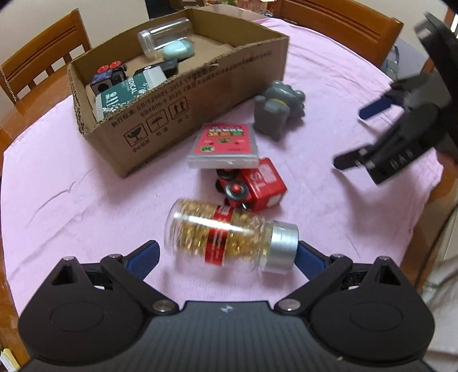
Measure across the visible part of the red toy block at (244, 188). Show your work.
Real size ≈ 5.1 cm
Endpoints: (223, 194), (282, 179)
Size in pixels = √((282 - 223)² + (194 - 179)²) = 61 px
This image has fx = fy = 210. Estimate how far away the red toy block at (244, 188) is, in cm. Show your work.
Distance from the camera = focal length × real size / size in pixels = 210 × 5.1 / 61 = 17.6 cm
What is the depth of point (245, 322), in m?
0.053
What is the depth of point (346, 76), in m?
0.282
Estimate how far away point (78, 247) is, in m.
0.175
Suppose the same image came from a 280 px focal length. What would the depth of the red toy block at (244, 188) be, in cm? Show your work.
Distance from the camera = focal length × real size / size in pixels = 280 × 5.1 / 61 = 23.4 cm
